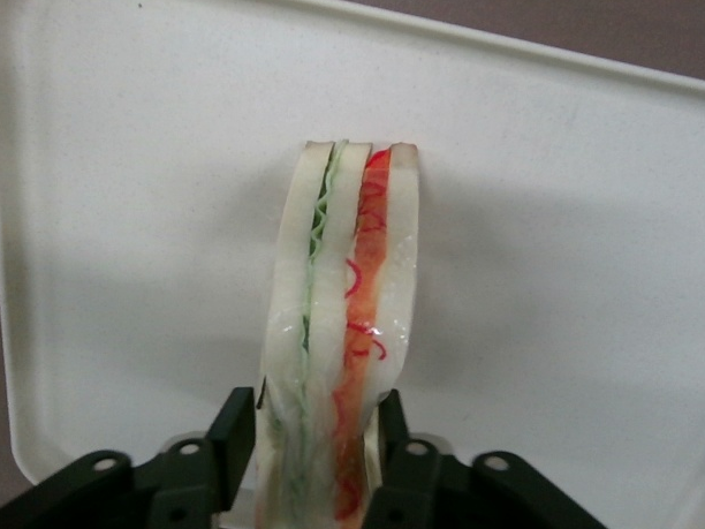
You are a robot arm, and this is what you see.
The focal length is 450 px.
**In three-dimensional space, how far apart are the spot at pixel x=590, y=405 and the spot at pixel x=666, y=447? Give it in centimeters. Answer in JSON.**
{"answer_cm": 5.2}

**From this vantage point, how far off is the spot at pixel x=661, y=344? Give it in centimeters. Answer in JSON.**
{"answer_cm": 21.5}

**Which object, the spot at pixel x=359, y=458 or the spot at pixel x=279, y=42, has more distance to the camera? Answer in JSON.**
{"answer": "spot at pixel x=279, y=42"}

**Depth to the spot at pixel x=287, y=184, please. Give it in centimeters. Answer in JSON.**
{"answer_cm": 19.4}

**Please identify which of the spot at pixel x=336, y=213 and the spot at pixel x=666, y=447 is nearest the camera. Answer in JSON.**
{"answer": "spot at pixel x=336, y=213"}

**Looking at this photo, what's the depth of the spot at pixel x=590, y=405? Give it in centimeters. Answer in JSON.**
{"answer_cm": 22.8}

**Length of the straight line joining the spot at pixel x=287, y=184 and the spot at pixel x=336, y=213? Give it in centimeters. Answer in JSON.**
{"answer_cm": 4.2}

